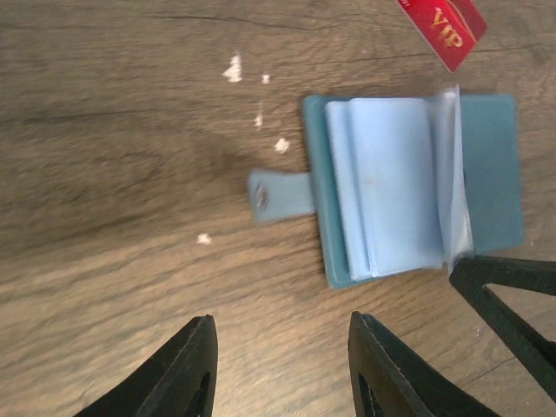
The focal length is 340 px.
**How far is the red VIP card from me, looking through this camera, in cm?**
22.8

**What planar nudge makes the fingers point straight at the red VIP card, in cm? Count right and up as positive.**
11.6, 8.9

